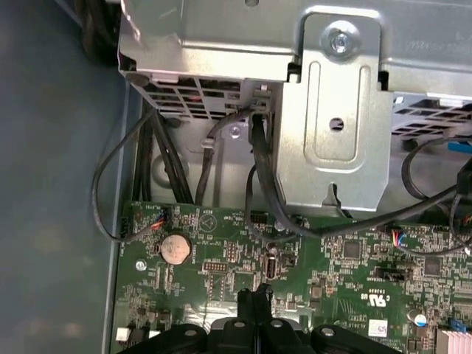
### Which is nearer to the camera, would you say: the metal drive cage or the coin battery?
the metal drive cage

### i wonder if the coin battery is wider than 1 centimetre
yes

